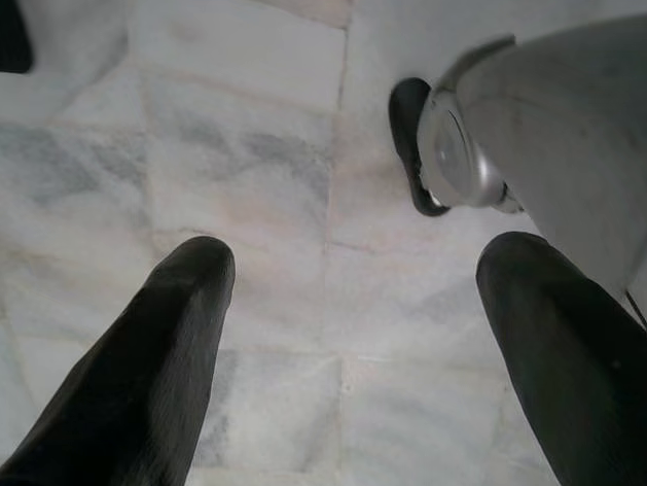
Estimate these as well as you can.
1. Is there a pale marble floor in view? True or false?
true
